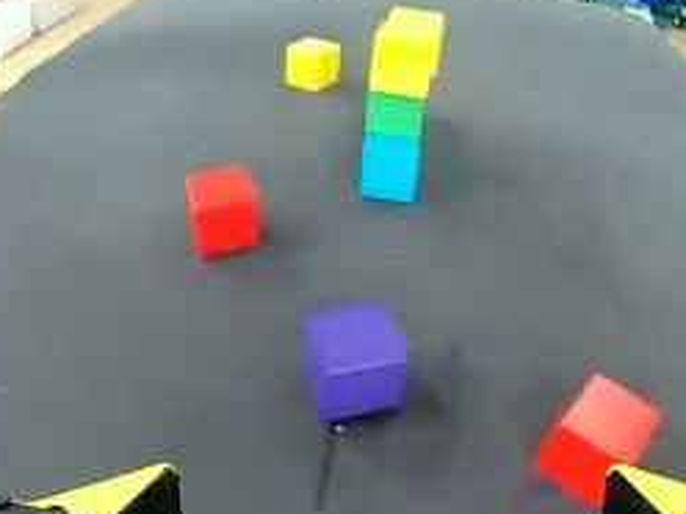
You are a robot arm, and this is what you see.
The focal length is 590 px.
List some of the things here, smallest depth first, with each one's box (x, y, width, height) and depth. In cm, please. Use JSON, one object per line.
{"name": "red cube", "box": [537, 373, 124, 135], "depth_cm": 18.3}
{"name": "purple cube", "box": [304, 304, 105, 119], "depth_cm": 19.7}
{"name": "red cube", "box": [185, 166, 75, 91], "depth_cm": 25.7}
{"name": "yellow cube", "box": [371, 8, 72, 91], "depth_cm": 28.0}
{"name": "green cube", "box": [365, 91, 61, 50], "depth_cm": 29.9}
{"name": "blue cube", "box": [360, 135, 63, 69], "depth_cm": 31.2}
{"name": "yellow cube", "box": [285, 39, 55, 52], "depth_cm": 41.2}

